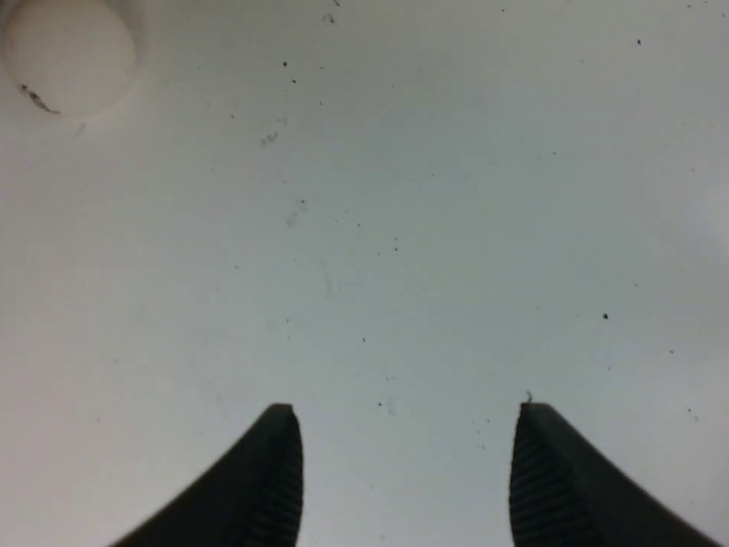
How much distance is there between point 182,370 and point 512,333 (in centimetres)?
12.8

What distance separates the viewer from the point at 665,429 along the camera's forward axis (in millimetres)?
285

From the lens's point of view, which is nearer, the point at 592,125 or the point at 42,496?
the point at 42,496

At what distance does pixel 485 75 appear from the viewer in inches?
11.20

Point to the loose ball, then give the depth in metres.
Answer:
[69,58], 0.221 metres

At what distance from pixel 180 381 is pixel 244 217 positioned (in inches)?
2.51

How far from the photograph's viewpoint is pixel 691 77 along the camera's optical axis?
0.997ft

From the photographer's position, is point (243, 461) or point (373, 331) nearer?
point (243, 461)

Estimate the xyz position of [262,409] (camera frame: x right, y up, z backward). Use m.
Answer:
(-0.037, -0.050, -0.253)

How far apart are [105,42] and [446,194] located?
0.435ft

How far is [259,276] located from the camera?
25.8cm

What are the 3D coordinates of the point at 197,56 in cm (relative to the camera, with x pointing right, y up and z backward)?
(-6.2, 8.1, -26.2)

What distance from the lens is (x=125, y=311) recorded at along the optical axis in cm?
24.7

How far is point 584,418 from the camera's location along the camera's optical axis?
0.278 m

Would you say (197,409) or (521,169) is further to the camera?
(521,169)

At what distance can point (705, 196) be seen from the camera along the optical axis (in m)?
0.299

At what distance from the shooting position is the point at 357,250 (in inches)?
10.48

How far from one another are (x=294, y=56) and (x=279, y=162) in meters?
0.042
